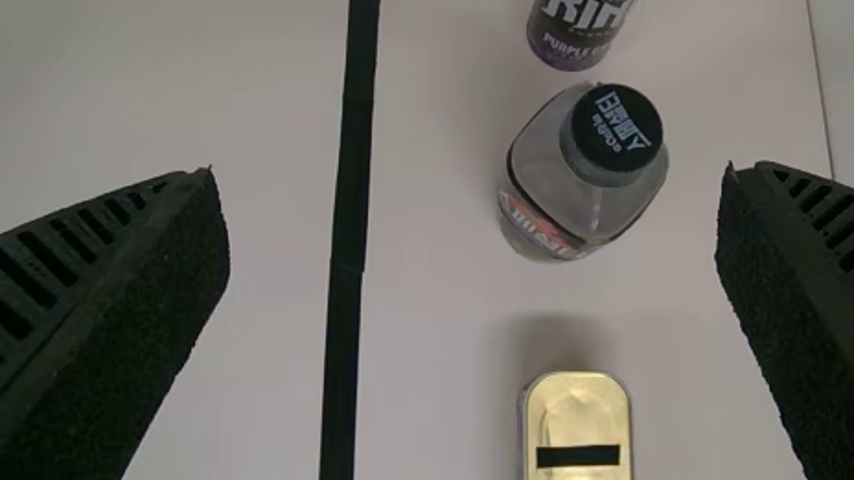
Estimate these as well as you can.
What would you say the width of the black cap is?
3.7 cm.
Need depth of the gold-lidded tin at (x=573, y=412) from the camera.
36.7 cm.
